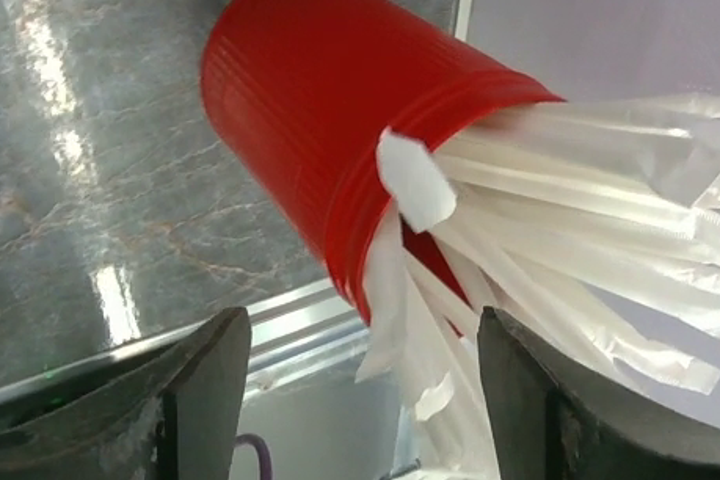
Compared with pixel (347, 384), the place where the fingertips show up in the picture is higher.
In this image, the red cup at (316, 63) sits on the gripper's left.
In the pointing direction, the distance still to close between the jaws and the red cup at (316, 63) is 5 inches.
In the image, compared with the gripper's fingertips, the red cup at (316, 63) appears higher.
